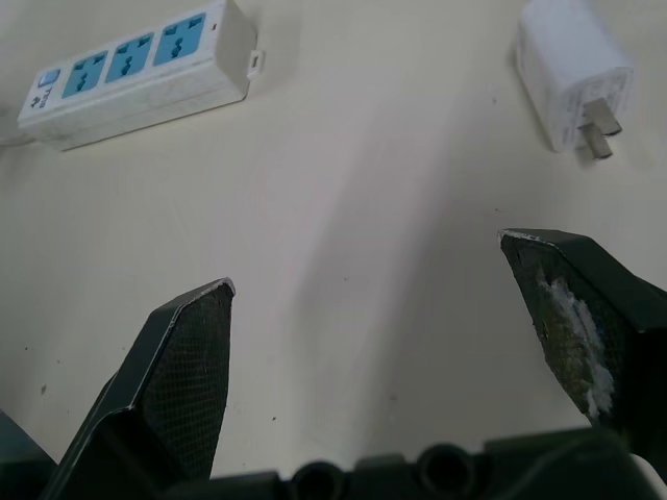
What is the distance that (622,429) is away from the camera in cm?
6.3

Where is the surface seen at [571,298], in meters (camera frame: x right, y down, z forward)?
(0.043, 0.009, 0.072)

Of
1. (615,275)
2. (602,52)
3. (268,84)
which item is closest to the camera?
(615,275)

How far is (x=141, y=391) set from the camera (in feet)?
0.198

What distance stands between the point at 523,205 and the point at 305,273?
90 millimetres

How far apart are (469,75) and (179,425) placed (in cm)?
18.3

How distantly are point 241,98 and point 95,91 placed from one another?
0.303ft

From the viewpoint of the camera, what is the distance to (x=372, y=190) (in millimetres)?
180

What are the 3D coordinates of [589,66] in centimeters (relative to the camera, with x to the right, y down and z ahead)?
(8.8, -6.2, 13.8)

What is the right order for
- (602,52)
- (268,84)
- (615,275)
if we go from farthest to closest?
(268,84)
(602,52)
(615,275)

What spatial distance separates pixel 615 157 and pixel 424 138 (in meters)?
0.071

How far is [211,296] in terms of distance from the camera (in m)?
0.090

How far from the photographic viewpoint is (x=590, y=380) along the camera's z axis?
6.9cm

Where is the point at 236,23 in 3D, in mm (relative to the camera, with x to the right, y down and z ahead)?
(-54, -131, 237)

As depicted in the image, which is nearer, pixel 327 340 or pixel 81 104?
pixel 327 340

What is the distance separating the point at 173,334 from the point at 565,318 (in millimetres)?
70

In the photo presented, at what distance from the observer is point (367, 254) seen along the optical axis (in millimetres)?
170

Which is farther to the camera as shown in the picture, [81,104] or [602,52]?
[81,104]

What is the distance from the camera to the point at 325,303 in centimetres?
16.9

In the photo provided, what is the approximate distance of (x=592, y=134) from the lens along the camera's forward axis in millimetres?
149

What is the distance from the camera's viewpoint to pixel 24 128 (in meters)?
0.269

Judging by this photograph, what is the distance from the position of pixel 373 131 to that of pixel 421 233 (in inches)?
2.25

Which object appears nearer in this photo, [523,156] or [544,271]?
[544,271]
